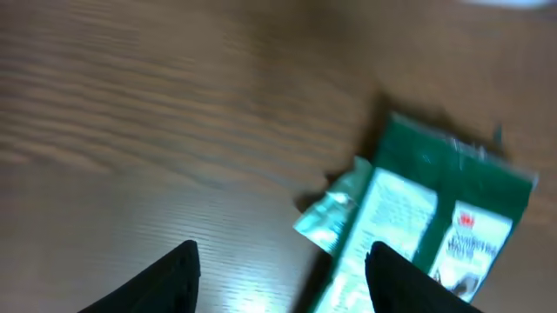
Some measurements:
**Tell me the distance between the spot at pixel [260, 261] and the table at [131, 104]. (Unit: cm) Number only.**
17.0

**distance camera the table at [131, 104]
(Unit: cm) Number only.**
22.7

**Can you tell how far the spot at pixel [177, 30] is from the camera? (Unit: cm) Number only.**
22.5

